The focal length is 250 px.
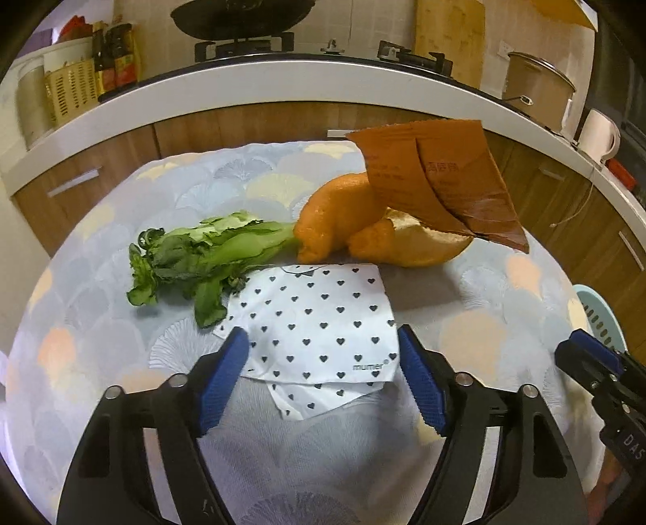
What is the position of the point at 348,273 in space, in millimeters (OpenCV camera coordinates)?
(14, 3, 132)

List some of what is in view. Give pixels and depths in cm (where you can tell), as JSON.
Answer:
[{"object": "glossy brown foil packet", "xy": [436, 181], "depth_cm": 8.5}, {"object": "table", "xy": [100, 363]}, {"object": "white paper wrapper", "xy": [318, 319], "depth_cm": 11.7}]

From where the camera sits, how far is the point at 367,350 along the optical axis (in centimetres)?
10.7

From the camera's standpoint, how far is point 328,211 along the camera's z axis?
132mm

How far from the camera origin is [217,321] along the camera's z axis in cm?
12.8

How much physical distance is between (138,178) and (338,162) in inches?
8.78

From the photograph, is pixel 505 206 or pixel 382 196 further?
pixel 382 196

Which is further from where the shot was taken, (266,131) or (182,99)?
(266,131)

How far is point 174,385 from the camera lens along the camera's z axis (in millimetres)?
68

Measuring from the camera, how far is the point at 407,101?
0.837ft

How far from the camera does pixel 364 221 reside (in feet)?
0.453

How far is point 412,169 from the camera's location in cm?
9.0

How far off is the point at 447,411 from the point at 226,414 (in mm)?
97

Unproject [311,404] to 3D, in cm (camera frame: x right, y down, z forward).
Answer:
(-0.6, 6.5, 10.6)

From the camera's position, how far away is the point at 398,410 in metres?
0.106

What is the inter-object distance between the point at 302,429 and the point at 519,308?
0.178 meters

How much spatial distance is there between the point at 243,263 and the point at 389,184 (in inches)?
3.38

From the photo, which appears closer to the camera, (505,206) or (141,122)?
(505,206)
